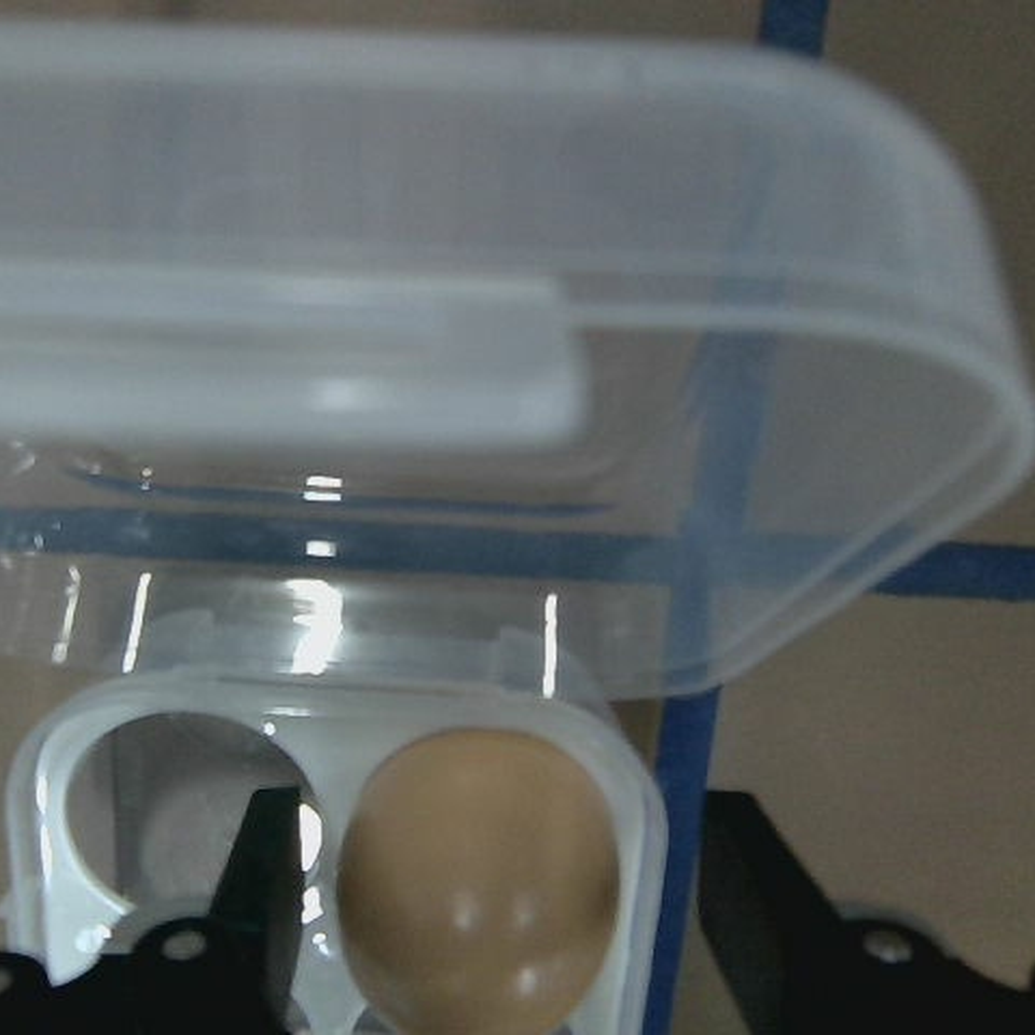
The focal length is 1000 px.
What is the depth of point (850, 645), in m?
0.176
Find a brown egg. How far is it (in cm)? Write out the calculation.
Position in the image: (479, 846)
Edge pixels: (339, 881), (617, 881)
Apparent size = 617 - 339 = 278 px
True size ≈ 3.8 cm
Distance = focal length · true size / apparent size = 1000 · 3.8 / 278 = 13.7 cm
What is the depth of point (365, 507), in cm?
16.9
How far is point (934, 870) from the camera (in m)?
0.188
